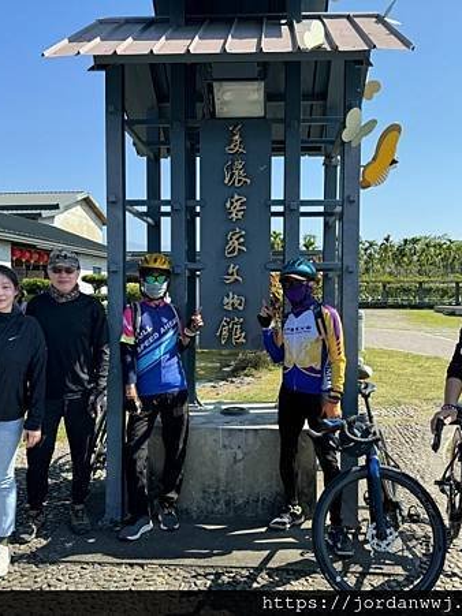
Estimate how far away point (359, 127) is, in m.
4.059
